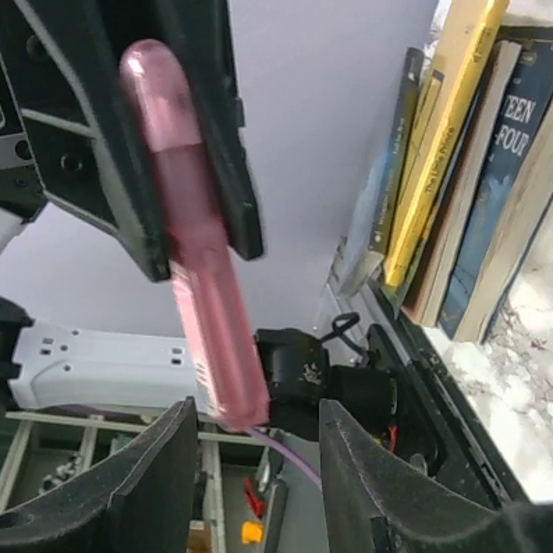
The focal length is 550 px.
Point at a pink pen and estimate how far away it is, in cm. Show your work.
Pixel: (155, 82)
Edges: (142, 40), (244, 430)
Span in pixels = √((244 − 142)² + (430 − 40)²) = 403 px
Real span ≈ 8.5 cm
Distance from the camera = focal length × real span / span in pixels = 550 × 8.5 / 403 = 11.6 cm
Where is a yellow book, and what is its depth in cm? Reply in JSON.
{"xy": [456, 59], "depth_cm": 40.5}
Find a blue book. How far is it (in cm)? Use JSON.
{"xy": [527, 98], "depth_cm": 35.9}
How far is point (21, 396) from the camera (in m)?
0.434
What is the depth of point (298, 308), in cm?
80.2
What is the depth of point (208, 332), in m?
0.119
